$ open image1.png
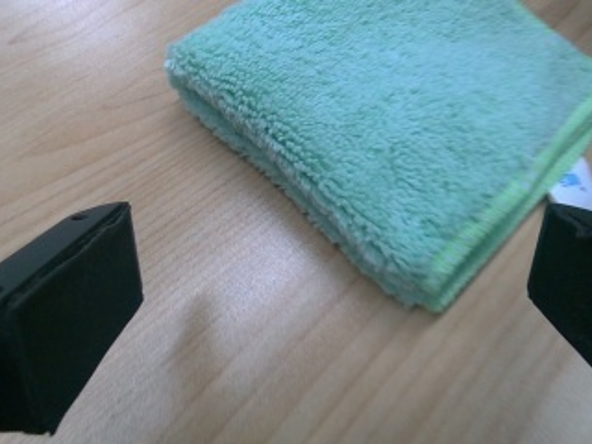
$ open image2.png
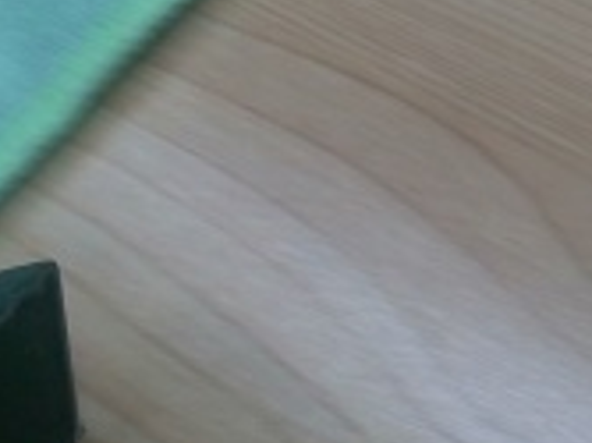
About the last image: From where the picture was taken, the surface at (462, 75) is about five inches away.
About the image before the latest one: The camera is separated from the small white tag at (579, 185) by five inches.
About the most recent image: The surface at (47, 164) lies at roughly five inches from the camera.
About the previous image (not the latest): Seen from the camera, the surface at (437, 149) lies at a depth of five inches.
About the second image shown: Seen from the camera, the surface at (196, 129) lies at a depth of five inches.
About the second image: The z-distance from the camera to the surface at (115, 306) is four inches.
